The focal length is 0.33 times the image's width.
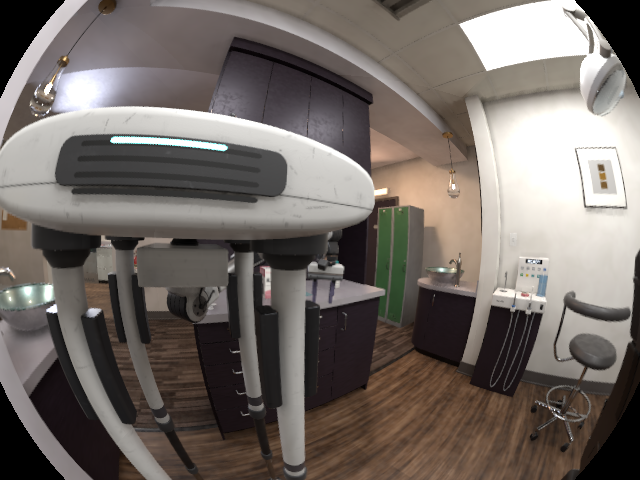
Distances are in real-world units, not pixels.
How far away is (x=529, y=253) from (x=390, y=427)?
1.817 m

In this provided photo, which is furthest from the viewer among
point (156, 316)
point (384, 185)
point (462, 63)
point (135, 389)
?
point (384, 185)

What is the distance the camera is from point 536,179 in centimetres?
111.1

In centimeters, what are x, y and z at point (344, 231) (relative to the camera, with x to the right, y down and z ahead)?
(20.9, -7.3, 179.2)

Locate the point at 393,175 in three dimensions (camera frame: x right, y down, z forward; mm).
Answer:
(1427, -1252, 3795)

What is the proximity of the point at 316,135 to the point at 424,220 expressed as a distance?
8.885 feet

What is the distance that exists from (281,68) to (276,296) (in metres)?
1.480

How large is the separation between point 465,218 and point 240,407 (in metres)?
3.413

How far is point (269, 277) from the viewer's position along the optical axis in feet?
3.681

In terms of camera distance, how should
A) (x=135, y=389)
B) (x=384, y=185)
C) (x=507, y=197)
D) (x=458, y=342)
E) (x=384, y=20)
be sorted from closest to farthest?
(x=384, y=20), (x=135, y=389), (x=507, y=197), (x=458, y=342), (x=384, y=185)

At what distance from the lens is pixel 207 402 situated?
1.111 meters

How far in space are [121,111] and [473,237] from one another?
3.415 meters

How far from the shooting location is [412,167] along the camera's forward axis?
3.424 metres

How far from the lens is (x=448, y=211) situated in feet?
9.433

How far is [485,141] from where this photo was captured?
4.553ft

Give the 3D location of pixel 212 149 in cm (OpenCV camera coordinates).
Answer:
(-7.3, -6.1, 12.1)

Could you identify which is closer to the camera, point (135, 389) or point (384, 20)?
point (384, 20)

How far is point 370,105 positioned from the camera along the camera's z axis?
1698mm

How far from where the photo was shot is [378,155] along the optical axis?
348.7 centimetres

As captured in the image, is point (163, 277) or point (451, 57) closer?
point (163, 277)

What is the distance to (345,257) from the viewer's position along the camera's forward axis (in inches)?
69.77

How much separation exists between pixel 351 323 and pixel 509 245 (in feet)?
5.287

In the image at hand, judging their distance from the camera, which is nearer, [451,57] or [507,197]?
[451,57]
